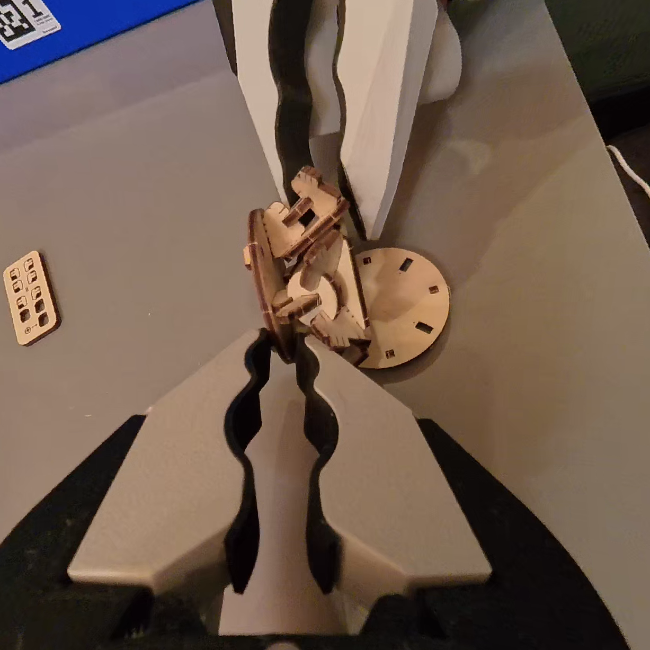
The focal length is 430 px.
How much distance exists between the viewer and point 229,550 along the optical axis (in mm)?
63

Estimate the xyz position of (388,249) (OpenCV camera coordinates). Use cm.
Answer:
(2.4, -2.9, 18.7)

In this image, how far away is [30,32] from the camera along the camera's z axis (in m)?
0.280

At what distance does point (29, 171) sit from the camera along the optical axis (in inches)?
10.37

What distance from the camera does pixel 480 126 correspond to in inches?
8.20

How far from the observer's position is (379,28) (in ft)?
0.423

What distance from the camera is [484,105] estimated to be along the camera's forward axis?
21.2 cm

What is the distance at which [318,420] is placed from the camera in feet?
0.344

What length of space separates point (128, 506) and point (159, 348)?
135mm

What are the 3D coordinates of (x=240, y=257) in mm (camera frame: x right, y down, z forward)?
(-42, -30, 206)

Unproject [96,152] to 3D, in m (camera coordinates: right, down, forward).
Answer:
(-0.138, -0.099, 0.257)

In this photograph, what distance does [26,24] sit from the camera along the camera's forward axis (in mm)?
275

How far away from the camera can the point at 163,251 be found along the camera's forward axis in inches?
8.54
